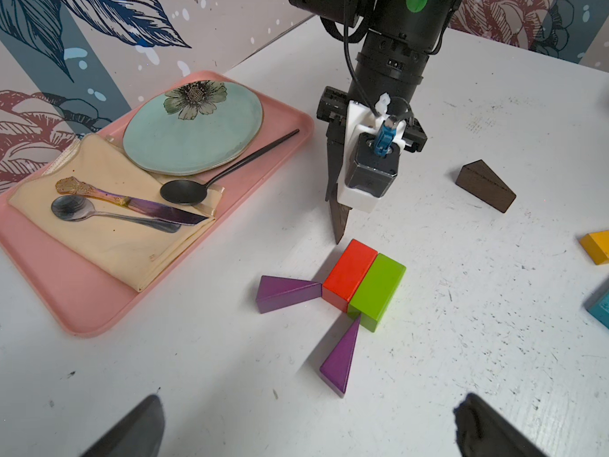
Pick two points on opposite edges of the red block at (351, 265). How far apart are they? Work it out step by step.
Real size ≈ 6.4 cm
Opposite edges: (331, 304), (363, 244)
Apparent size = √((363 - 331)² + (304 - 244)²) = 68 px
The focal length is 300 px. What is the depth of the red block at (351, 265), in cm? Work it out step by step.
Distance = focal length · real size / apparent size = 300 · 6.4 / 68 = 28.2 cm
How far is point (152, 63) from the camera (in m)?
0.483
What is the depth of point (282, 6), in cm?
62.6
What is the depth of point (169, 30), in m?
0.481
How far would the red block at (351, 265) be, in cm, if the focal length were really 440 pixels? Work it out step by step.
Distance = focal length · real size / apparent size = 440 · 6.4 / 68 = 41.4 cm
